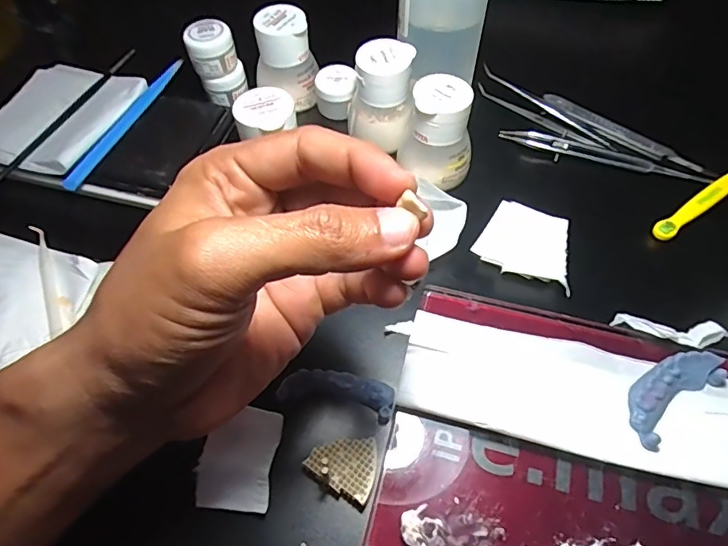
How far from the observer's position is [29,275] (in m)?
0.299

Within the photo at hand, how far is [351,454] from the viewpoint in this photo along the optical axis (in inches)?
9.63

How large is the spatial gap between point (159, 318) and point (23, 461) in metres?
0.074

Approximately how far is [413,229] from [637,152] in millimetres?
281

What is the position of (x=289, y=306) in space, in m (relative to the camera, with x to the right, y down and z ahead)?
(-0.030, 0.013, 0.199)

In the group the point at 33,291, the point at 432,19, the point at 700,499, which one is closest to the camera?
the point at 700,499

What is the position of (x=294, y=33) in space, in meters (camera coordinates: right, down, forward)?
(-0.048, -0.164, 0.343)

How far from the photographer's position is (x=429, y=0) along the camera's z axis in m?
0.325

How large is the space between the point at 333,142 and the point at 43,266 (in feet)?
0.766

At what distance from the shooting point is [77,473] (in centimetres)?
17.1

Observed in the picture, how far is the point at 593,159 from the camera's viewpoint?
0.354 metres

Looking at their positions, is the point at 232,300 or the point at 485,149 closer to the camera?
the point at 232,300

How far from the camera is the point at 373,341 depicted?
28.6cm

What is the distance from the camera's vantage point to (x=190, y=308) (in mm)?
138

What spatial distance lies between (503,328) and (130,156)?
0.917 ft

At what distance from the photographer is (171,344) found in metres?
0.143

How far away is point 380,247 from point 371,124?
0.222 meters

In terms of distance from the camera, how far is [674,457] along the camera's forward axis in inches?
9.32

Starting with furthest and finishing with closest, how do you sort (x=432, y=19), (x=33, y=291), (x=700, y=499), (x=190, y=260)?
(x=432, y=19) > (x=33, y=291) > (x=700, y=499) > (x=190, y=260)

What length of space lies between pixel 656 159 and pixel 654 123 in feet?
0.526

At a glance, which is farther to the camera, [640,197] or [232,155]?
[640,197]

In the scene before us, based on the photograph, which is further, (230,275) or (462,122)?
(462,122)

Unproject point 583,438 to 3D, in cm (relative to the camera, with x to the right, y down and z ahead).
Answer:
(10.7, 8.1, 24.5)
